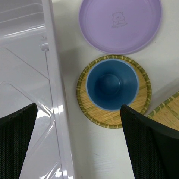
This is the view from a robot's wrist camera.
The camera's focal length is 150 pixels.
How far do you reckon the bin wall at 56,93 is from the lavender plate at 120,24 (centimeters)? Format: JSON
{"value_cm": 24.4}
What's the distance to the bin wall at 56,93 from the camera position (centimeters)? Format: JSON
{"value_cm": 28.0}
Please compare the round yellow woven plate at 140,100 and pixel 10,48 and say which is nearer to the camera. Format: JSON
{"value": "round yellow woven plate at 140,100"}
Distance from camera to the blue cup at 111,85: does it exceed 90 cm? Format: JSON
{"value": false}
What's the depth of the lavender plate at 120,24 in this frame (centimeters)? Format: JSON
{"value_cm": 37.4}
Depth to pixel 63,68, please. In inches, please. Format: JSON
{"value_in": 15.4}
